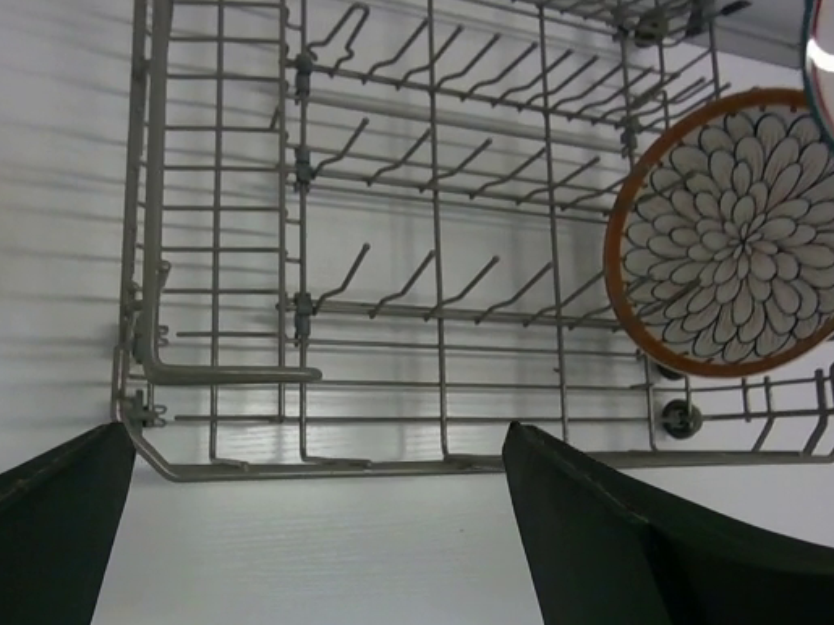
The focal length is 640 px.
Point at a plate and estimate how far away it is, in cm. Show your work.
Pixel: (731, 243)
Opposite edges: (729, 96), (729, 376)
Apparent size = 376 - 96 = 280 px
Actual size ≈ 20.3 cm
Distance = focal length · actual size / apparent size = 640 · 20.3 / 280 = 46.4 cm
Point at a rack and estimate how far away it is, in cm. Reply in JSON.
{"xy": [381, 159], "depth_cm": 49.5}
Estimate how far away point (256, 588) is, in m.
0.439
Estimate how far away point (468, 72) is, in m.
0.532
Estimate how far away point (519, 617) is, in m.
0.497
